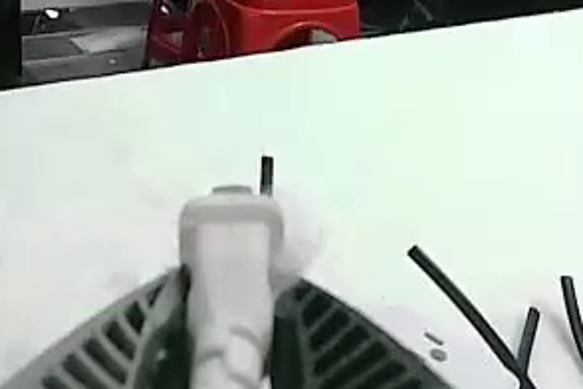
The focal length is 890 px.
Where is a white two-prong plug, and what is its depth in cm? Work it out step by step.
Location: (229, 288)
Endpoints: (189, 333), (270, 333)
Span in the image = 270 − 189 = 81 px
Real span ≈ 1.1 cm
Distance from the camera = focal length × real span / span in the image = 890 × 1.1 / 81 = 12.1 cm
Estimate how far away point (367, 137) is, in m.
0.484
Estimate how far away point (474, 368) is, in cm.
28.2
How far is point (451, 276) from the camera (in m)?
0.378
